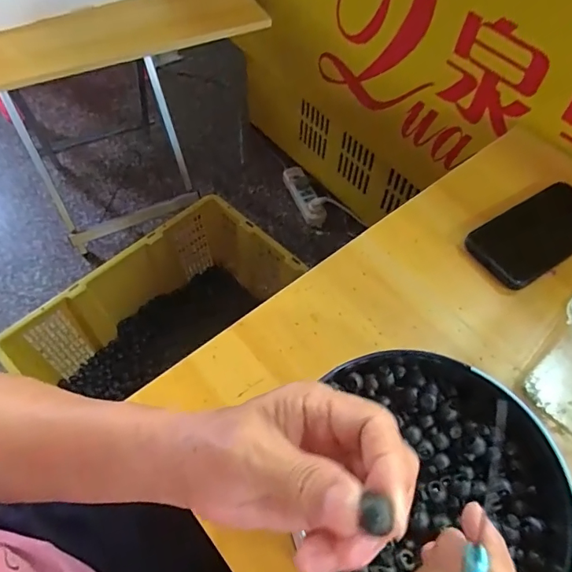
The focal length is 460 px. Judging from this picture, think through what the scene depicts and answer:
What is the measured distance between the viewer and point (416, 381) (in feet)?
1.231

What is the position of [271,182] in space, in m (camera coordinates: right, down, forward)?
(-0.039, -0.283, 1.274)

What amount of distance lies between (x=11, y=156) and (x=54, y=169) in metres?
0.168

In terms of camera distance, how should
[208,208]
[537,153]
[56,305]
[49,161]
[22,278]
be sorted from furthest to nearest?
[49,161]
[22,278]
[208,208]
[56,305]
[537,153]

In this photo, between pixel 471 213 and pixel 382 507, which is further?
pixel 471 213

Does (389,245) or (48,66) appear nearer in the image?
(389,245)

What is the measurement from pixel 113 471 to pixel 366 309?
0.915 ft

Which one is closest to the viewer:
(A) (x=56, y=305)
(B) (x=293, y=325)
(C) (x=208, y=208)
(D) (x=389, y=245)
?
(B) (x=293, y=325)

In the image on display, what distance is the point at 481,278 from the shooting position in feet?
1.581

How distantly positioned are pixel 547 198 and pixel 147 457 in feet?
1.566

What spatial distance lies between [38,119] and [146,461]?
138.3 centimetres

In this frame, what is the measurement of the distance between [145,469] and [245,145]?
119.1 cm

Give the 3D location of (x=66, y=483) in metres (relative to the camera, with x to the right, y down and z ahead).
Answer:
(-0.136, 0.122, 0.286)

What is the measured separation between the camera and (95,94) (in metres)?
1.356

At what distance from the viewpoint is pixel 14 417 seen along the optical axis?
0.945ft

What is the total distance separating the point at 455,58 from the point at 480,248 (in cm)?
32.6

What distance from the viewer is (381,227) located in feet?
1.689

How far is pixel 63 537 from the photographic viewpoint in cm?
43.0

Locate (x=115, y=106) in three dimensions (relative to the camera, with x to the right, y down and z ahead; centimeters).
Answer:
(-51.2, -53.8, 139.2)

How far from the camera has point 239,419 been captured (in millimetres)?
227

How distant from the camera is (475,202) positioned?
537mm

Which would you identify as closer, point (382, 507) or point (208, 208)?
point (382, 507)

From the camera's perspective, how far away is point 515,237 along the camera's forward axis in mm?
485
